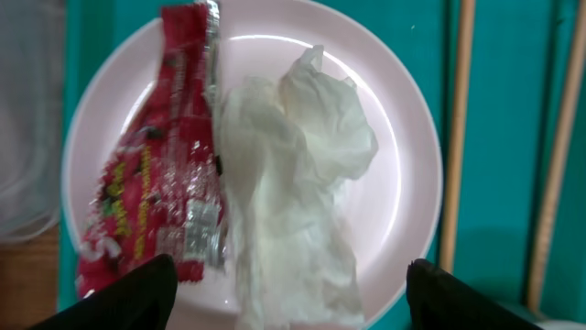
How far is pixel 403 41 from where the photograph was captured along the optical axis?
171 mm

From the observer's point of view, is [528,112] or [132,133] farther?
[528,112]

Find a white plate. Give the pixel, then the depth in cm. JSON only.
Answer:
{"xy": [402, 174], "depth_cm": 16.6}

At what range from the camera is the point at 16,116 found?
0.468 ft

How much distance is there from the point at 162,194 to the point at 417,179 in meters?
0.133

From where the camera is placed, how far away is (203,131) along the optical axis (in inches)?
5.24

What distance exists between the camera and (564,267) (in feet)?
0.613

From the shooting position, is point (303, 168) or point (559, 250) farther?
point (559, 250)

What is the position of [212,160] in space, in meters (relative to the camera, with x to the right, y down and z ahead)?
(-0.038, -0.003, 0.139)

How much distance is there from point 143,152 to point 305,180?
0.248 ft

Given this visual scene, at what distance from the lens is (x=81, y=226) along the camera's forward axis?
138mm

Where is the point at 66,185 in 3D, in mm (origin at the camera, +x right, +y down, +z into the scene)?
(-106, 9, 136)

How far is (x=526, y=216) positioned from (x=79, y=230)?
25.4 cm

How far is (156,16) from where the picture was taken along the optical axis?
15.7 cm

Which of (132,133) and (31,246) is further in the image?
(31,246)

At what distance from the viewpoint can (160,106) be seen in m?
0.126

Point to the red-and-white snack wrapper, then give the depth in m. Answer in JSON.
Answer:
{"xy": [146, 202], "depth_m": 0.142}

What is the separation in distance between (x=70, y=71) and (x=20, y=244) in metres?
0.098

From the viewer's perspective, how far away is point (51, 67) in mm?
146
